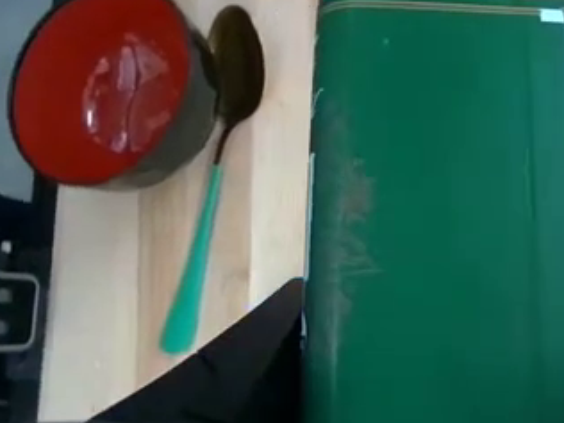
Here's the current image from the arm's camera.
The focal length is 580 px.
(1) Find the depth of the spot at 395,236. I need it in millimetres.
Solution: 71 millimetres
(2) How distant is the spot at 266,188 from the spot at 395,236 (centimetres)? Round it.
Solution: 27 centimetres
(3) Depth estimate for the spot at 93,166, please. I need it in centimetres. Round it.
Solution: 34 centimetres
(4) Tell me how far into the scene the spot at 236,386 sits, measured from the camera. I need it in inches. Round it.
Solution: 3 inches
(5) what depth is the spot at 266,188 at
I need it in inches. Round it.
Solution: 14 inches
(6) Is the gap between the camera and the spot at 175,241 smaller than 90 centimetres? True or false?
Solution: true
